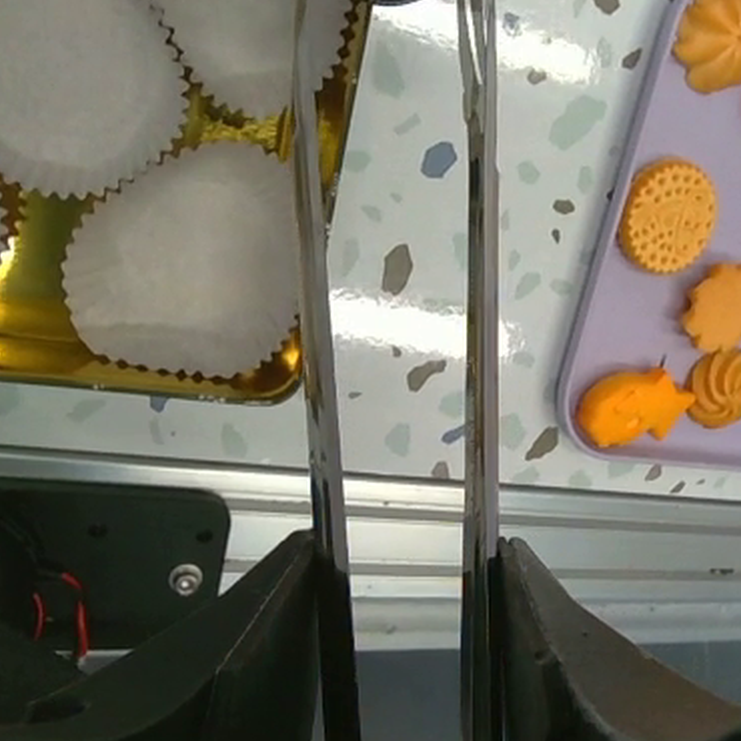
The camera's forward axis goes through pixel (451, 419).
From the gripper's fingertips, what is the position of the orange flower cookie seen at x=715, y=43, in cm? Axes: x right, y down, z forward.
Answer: (11.5, -17.7, 16.6)
